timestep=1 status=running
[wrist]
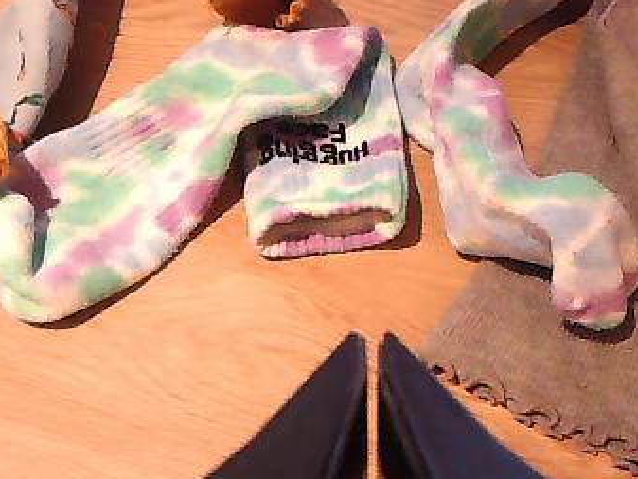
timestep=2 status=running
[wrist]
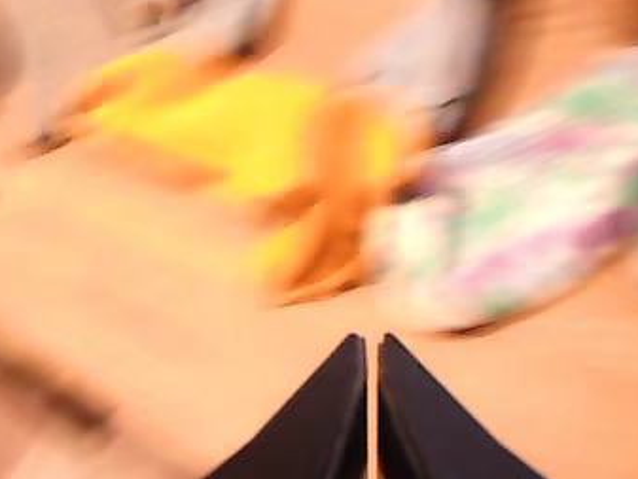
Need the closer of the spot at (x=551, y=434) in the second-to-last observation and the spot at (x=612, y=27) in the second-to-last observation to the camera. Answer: The spot at (x=551, y=434) in the second-to-last observation
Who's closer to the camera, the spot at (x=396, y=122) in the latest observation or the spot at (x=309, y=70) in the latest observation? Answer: The spot at (x=396, y=122) in the latest observation
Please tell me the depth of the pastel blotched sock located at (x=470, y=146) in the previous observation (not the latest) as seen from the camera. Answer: 34.0 cm
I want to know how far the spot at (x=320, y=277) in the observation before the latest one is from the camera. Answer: 35.2 cm
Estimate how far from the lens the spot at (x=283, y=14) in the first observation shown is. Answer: 41.1 cm
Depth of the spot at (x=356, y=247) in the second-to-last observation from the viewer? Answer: 35.4 cm
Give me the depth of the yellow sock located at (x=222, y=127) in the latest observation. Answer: 37.8 cm
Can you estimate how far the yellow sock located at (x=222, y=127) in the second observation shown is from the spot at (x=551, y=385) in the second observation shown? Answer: 17.6 cm
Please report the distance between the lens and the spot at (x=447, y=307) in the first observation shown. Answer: 34.5 cm
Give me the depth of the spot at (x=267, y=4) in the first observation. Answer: 40.8 cm
